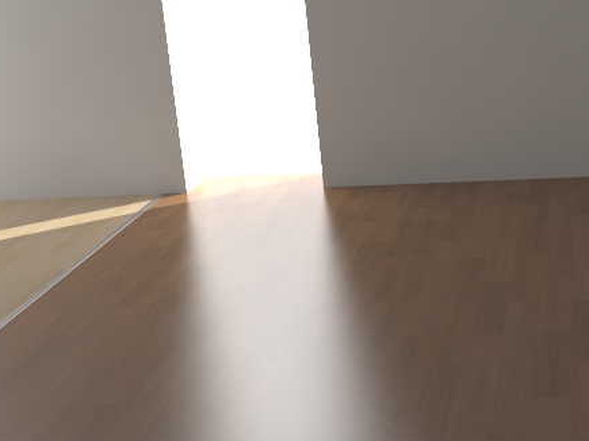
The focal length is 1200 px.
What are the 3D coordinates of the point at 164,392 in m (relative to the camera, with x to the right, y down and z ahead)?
(-0.39, 0.52, 3.67)

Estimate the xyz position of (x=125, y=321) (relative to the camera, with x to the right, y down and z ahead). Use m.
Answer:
(-0.60, 0.36, 4.32)

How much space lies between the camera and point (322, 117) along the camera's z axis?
18.8ft

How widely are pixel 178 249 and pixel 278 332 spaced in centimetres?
116

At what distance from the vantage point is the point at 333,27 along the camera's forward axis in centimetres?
560

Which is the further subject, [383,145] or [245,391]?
[383,145]

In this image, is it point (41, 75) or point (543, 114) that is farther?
point (41, 75)

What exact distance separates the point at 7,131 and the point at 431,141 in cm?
217

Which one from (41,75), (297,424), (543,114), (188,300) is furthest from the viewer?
(41,75)

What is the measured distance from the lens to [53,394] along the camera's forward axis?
3.75m

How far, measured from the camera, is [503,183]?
5.57 m

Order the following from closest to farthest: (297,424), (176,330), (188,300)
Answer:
1. (297,424)
2. (176,330)
3. (188,300)

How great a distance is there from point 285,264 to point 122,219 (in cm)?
120

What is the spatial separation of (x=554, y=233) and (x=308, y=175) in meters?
1.68

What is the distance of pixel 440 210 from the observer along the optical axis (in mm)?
5250

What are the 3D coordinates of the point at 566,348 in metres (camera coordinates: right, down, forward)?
(0.83, 0.39, 3.66)

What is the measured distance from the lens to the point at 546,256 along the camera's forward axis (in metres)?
4.51

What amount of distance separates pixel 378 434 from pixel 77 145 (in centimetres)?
327

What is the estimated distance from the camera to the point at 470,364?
143 inches

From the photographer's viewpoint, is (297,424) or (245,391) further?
(245,391)

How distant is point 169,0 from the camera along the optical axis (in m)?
5.86

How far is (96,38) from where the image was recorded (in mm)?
5893

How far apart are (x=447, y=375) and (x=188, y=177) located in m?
2.76
